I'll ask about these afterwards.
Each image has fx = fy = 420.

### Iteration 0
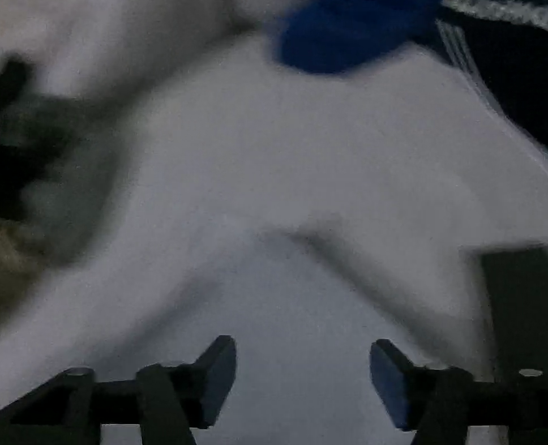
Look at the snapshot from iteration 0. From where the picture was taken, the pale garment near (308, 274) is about 358 millimetres away.

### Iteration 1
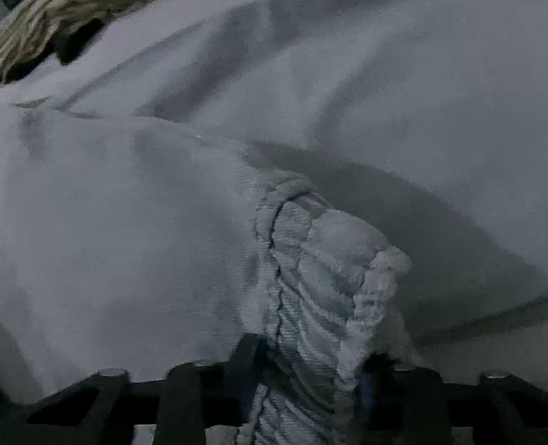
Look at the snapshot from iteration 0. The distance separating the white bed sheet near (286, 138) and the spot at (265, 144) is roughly 27 millimetres.
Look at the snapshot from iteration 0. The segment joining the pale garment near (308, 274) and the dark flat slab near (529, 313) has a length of 184 millimetres.

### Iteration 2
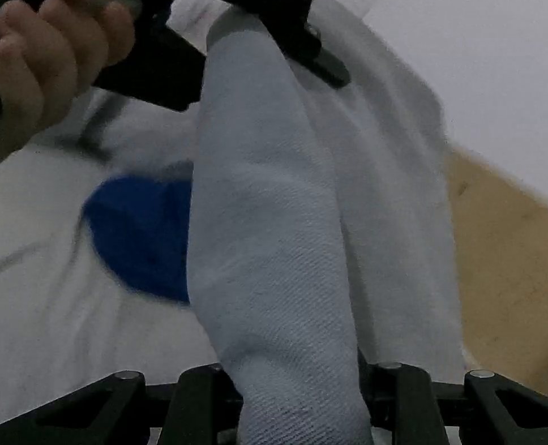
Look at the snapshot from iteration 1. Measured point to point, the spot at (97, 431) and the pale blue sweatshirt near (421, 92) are 224 millimetres apart.
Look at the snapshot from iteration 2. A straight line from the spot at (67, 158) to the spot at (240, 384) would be 757 millimetres long.
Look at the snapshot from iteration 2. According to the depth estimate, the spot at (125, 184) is 672 millimetres from the camera.
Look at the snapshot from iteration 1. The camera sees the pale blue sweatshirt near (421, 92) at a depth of 221 millimetres.
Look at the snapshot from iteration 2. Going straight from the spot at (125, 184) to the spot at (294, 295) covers 632 millimetres.
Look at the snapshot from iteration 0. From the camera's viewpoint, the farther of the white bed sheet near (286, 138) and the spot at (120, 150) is the spot at (120, 150).
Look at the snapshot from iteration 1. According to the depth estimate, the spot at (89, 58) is 420 millimetres from the camera.
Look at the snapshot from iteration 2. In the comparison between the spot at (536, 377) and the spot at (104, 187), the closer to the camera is the spot at (536, 377).
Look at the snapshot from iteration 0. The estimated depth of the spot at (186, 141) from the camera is 592 millimetres.
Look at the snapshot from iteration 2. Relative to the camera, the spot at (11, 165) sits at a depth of 581 millimetres.
